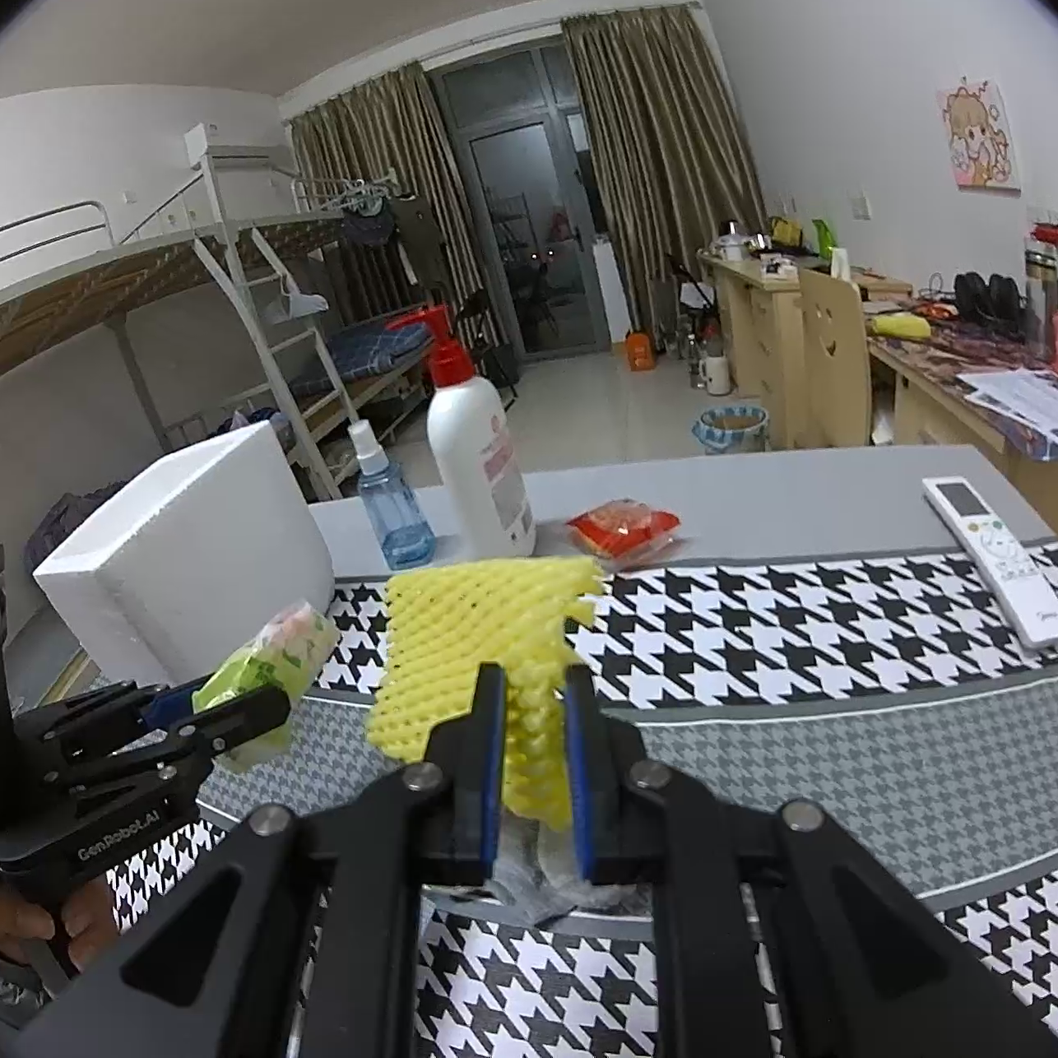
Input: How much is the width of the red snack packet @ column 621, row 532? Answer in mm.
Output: about 65 mm
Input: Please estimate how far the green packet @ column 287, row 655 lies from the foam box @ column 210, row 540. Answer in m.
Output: about 0.141 m
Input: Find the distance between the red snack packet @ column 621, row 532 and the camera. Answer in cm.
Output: about 34.7 cm
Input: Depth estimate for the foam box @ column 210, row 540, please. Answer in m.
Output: about 0.271 m
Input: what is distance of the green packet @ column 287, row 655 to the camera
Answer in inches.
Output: about 7.4 in
